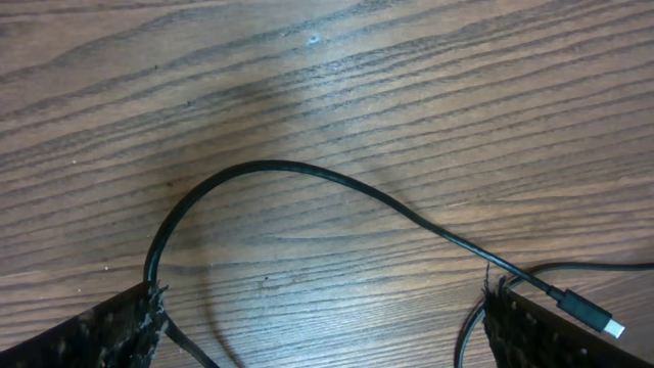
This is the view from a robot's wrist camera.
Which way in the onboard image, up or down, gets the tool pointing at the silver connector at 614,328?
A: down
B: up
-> A
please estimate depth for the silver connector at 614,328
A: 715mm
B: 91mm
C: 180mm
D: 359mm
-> C
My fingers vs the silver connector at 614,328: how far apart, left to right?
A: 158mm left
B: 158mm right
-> B
